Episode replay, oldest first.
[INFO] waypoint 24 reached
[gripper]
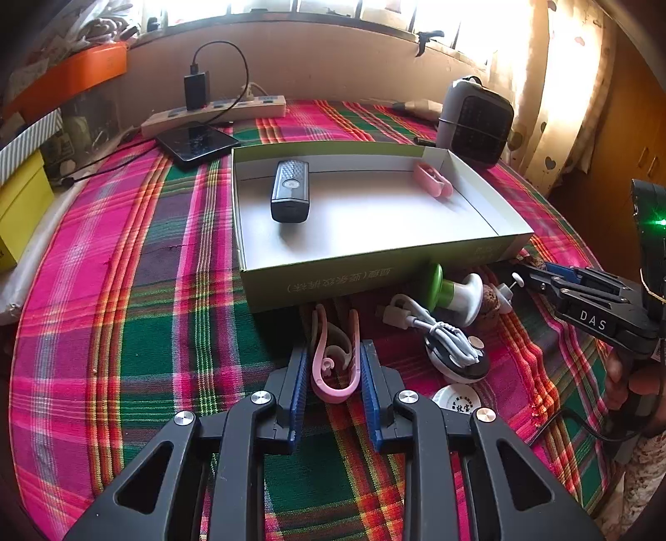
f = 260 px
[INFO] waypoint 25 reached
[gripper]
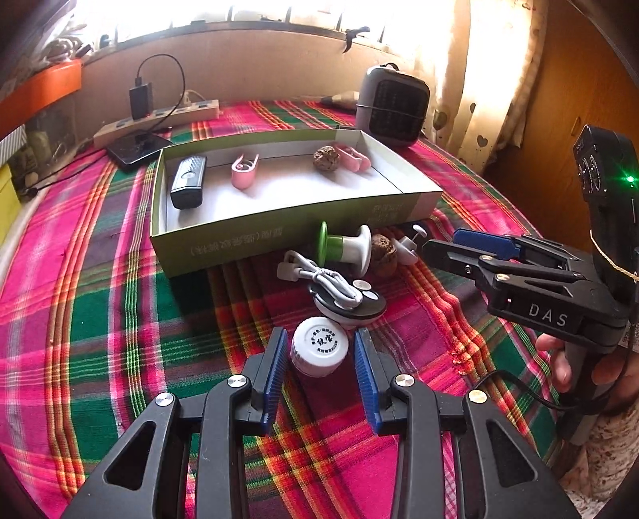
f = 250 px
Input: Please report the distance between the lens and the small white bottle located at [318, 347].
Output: About 4.4 inches.
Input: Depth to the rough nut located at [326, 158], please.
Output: About 9.3 inches.
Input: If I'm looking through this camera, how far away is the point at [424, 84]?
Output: About 11.2 inches.
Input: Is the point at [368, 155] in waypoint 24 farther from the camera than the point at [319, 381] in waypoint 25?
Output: Yes.
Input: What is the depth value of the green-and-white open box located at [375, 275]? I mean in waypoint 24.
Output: About 5.6 inches.
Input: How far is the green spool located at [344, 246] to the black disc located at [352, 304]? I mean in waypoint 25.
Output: About 1.8 inches.
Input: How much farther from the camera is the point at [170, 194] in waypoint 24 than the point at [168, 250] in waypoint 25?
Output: 3.0 inches.
